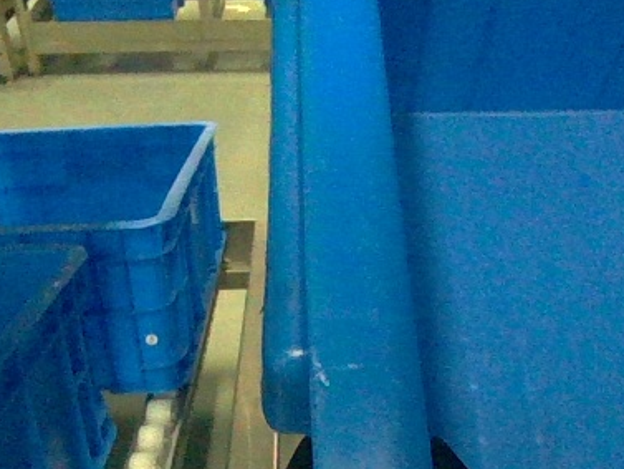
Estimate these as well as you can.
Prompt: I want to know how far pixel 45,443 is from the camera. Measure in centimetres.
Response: ~41.7 centimetres

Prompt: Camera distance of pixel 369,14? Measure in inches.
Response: ~5.4 inches

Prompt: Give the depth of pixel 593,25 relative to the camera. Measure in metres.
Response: ~0.278 metres

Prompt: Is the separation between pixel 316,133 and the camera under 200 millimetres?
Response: yes

